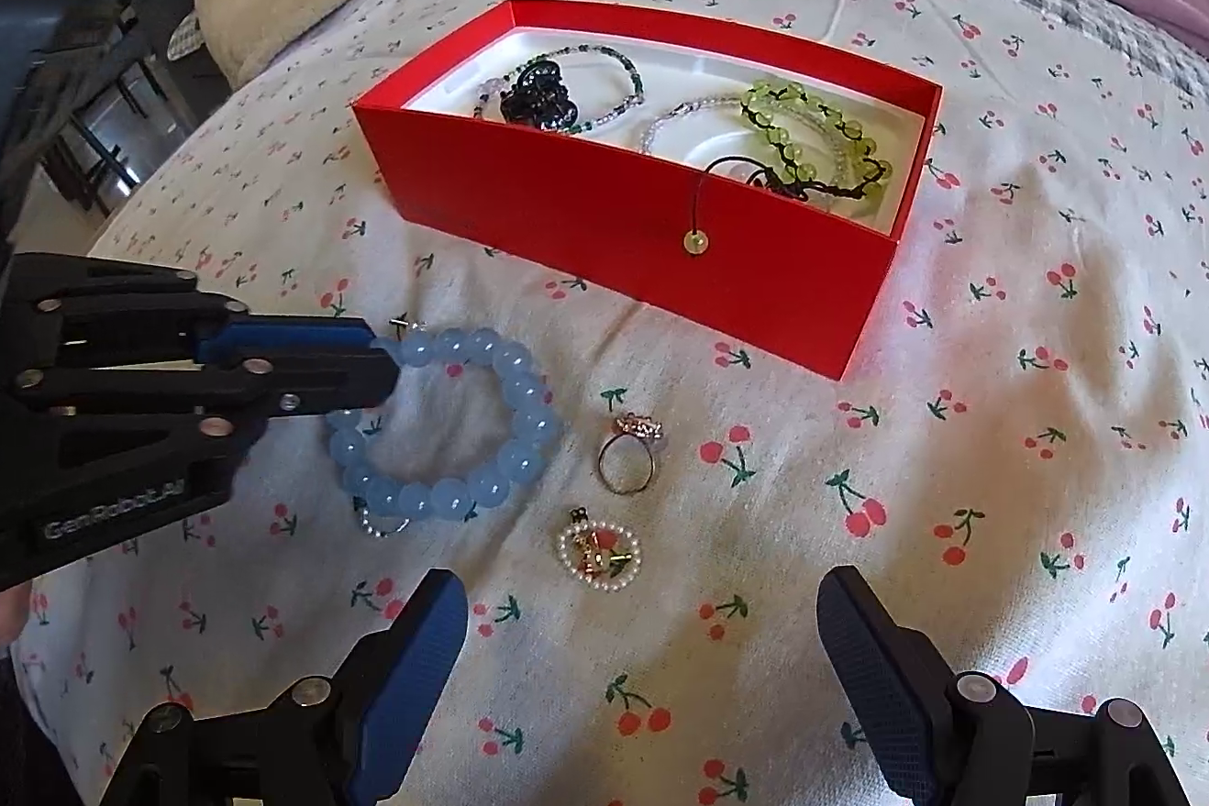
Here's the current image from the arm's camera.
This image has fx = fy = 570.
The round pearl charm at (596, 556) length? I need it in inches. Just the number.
0.9
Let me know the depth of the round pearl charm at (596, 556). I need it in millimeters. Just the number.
140
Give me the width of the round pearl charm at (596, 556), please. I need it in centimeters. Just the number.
1.6
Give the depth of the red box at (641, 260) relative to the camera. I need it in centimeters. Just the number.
15.4
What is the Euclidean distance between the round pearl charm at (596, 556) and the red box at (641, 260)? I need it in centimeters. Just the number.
8.1
